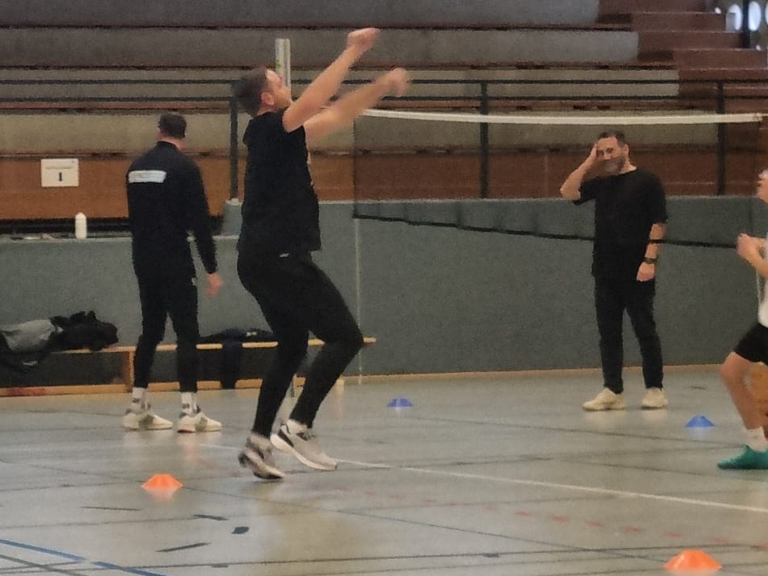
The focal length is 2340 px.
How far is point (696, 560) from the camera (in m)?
7.35
